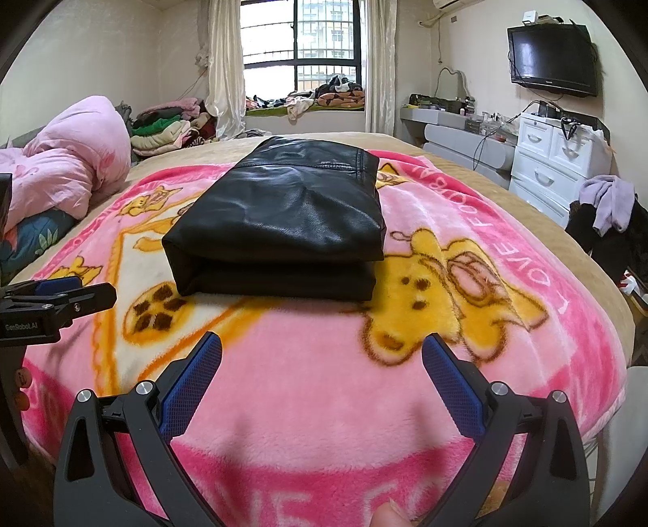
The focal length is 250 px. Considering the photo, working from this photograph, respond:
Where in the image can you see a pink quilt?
[69,162]

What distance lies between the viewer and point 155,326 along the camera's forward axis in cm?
19.0

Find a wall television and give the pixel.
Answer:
(551, 61)

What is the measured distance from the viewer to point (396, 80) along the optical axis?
7.275ft

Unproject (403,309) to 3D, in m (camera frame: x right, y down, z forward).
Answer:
(0.070, 0.036, 0.203)

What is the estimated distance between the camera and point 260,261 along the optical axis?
0.211m

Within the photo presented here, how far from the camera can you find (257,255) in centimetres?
20.3

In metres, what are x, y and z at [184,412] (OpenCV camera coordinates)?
(-0.048, 0.051, 0.066)

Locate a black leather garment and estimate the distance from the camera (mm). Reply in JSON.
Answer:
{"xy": [284, 219], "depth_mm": 204}

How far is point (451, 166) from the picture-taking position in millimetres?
737

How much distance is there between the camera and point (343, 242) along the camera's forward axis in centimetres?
19.1

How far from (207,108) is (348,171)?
9.005ft

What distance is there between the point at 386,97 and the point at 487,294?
2.912 m

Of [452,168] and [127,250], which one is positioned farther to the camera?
[452,168]

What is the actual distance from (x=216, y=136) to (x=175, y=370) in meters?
2.754

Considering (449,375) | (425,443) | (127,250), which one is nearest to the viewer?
(449,375)

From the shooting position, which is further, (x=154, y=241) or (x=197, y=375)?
(x=154, y=241)

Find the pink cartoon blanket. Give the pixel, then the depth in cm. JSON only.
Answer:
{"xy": [324, 385], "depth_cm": 14.9}

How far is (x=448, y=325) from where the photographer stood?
17.4 centimetres

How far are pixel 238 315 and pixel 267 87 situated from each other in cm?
361.4

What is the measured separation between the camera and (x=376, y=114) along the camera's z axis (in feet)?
7.855
